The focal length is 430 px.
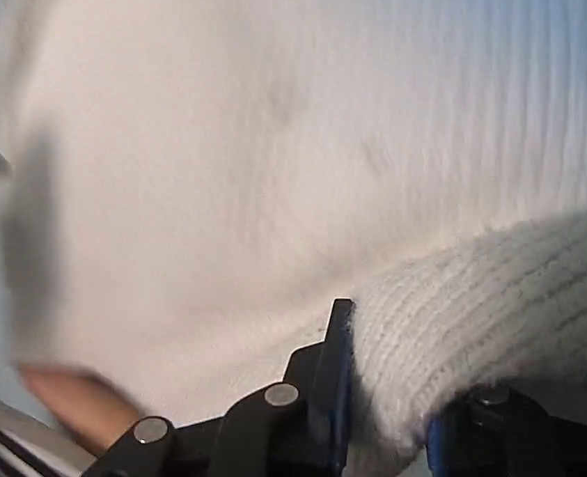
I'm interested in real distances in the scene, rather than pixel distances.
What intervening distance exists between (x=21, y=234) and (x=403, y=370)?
240 mm

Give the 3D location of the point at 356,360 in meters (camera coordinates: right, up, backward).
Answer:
(0.013, -0.027, -0.090)

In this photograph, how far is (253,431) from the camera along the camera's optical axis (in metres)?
0.069

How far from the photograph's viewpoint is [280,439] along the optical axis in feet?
0.232

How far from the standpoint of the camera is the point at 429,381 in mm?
76

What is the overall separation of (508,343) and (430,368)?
16mm

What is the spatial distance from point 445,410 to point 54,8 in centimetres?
27.0

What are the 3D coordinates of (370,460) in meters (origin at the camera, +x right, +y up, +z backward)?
(0.015, -0.051, -0.087)

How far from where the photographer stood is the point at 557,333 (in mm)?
68

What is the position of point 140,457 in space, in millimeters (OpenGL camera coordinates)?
(-29, -38, -65)

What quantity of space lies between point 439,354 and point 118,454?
6.4 centimetres

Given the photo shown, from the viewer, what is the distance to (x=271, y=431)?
0.228ft

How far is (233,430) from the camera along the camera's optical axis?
0.227 feet

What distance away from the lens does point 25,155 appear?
218 mm

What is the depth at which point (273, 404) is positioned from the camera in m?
0.076

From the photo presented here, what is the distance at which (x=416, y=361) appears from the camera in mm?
79
